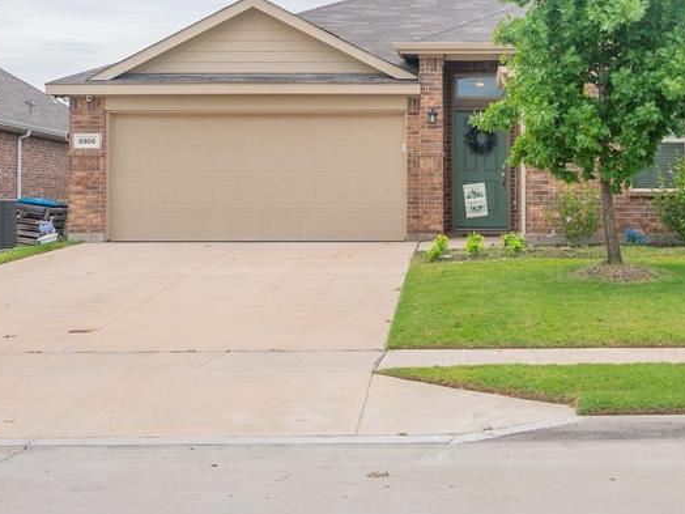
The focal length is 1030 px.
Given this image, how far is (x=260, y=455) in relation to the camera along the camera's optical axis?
22.7 feet

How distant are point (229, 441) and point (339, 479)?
128cm

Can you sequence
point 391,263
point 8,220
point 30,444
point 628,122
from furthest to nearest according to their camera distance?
point 8,220 → point 391,263 → point 628,122 → point 30,444

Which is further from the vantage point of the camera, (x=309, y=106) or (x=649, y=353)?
(x=309, y=106)

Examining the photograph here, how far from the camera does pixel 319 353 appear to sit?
995cm

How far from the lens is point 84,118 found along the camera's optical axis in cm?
1888

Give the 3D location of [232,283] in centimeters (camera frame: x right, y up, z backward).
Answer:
(-146, -34, -1411)

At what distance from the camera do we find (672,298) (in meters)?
11.4

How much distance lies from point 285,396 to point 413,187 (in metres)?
10.3

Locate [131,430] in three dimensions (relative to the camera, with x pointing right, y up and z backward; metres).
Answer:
(-1.48, -1.23, -7.66)

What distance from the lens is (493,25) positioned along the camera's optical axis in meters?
18.8

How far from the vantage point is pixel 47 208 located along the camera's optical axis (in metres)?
23.0

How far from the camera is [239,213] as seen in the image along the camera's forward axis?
742 inches

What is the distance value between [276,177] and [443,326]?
8649 millimetres

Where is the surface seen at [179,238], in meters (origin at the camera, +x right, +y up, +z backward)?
(-2.89, 0.34, -19.04)

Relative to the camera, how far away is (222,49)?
1892cm

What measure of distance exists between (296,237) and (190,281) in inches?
182

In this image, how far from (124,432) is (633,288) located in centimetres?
668

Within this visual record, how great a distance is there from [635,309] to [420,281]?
3.32 meters

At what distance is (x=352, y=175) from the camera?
60.8 feet

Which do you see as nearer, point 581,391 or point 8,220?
point 581,391

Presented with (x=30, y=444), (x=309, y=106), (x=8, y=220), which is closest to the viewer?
(x=30, y=444)

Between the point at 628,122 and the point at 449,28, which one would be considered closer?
the point at 628,122
